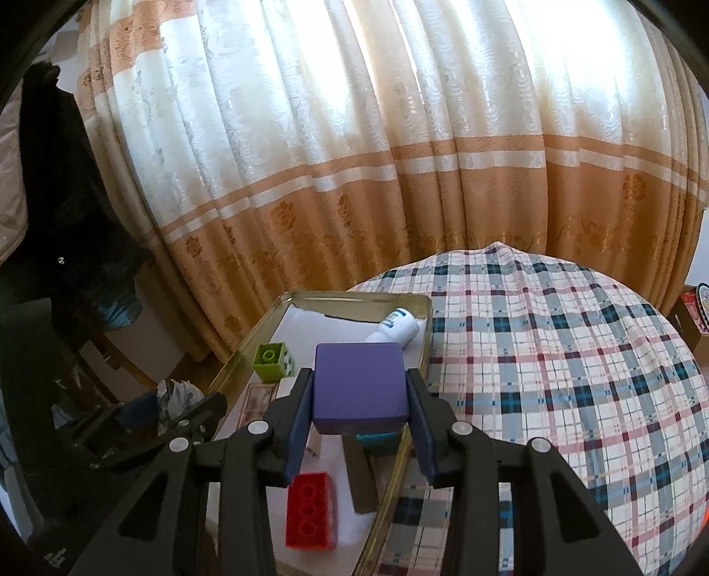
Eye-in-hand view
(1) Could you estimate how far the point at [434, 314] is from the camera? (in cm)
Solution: 33.6 centimeters.
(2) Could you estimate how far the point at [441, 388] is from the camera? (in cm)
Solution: 25.5 centimeters.
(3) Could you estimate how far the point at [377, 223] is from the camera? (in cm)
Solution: 64.2 centimeters.
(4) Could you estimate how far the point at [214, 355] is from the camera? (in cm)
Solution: 128.2 centimeters.
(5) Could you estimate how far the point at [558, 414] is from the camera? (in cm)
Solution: 18.6 centimeters.
